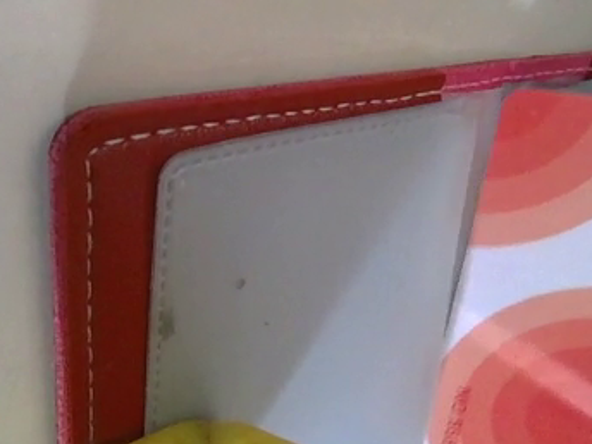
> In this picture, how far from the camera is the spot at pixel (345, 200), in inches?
3.8 in
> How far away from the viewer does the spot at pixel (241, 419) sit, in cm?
10.1 cm
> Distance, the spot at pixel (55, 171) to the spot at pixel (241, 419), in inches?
2.0 in
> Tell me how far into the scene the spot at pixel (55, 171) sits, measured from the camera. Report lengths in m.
0.066 m
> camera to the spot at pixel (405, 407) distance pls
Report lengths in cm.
13.3 cm
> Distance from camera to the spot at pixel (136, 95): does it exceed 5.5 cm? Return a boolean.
True
